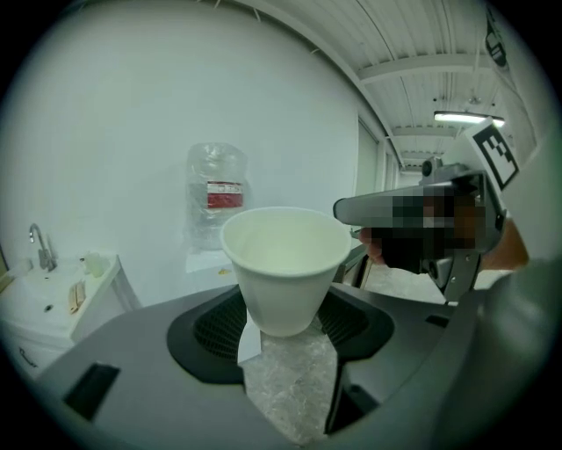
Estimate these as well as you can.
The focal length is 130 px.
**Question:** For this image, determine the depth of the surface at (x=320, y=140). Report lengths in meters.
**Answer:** 1.045 meters

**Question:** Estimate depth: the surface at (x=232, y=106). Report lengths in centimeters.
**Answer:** 58.4 centimeters

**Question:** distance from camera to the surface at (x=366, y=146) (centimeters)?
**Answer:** 207.6 centimeters

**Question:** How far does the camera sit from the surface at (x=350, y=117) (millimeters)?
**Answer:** 1308 millimeters

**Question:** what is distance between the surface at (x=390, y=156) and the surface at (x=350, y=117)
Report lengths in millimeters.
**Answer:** 2918 millimeters

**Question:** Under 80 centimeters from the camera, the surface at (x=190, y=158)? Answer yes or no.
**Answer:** Yes

